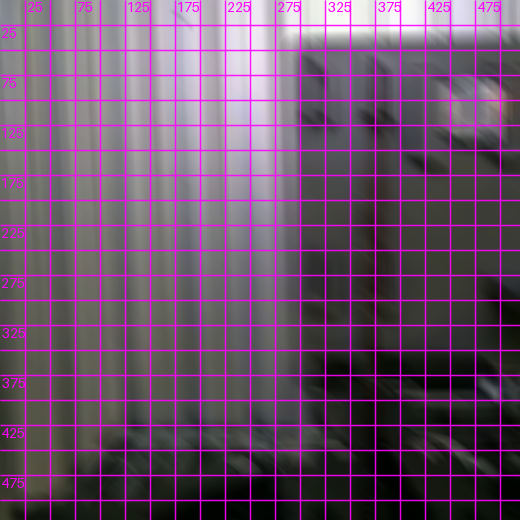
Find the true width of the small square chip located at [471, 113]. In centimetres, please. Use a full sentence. To fit around the small square chip located at [471, 113], the fingers should spread 3.4 cm.
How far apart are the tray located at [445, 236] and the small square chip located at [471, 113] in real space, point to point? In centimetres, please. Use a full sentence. The 3D distance between the tray located at [445, 236] and the small square chip located at [471, 113] comes to 7.4 cm.
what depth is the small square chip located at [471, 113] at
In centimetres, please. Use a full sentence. The small square chip located at [471, 113] sits 34.1 cm from the camera.
